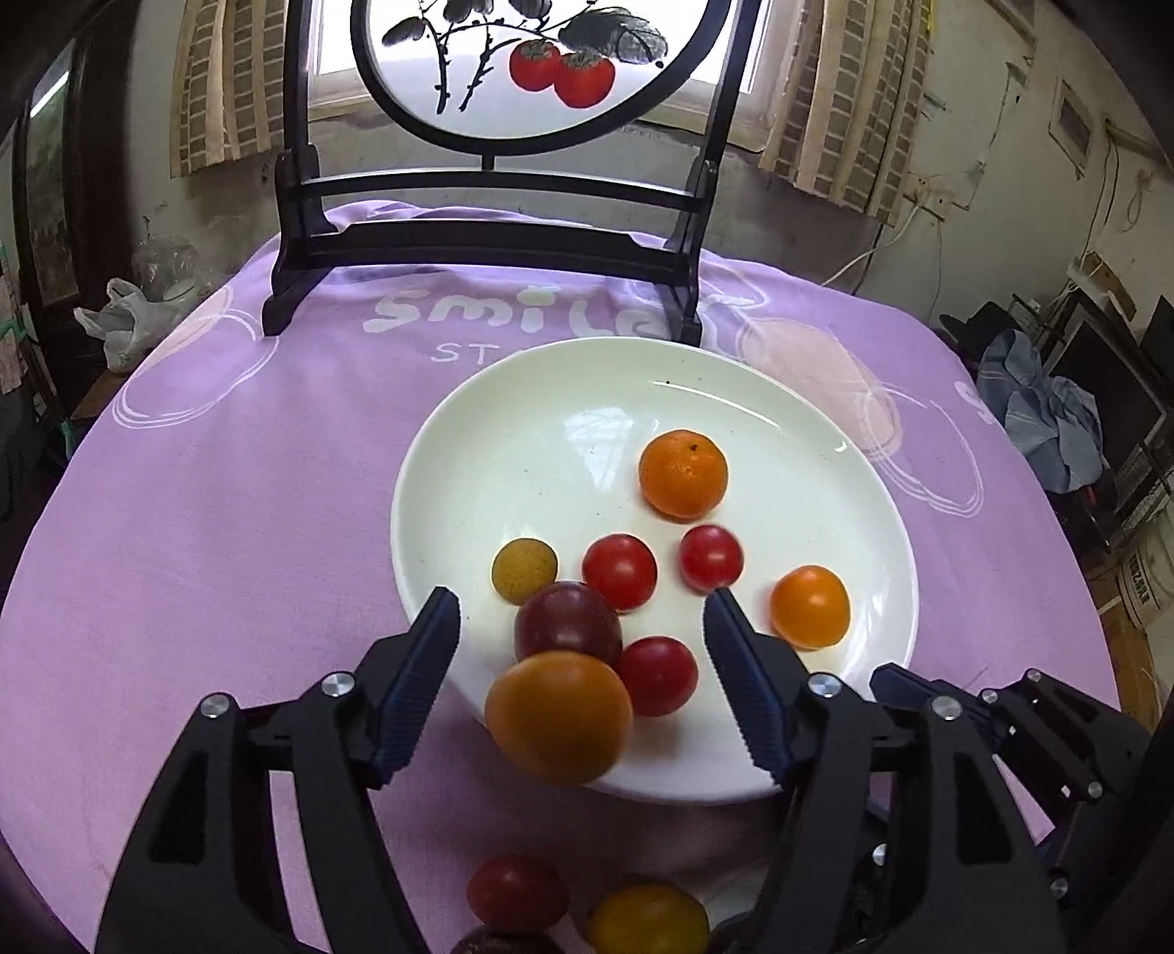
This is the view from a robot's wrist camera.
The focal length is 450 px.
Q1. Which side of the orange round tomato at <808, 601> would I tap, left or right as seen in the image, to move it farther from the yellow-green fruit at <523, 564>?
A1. Left.

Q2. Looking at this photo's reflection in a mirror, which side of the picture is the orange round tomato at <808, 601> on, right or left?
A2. Left.

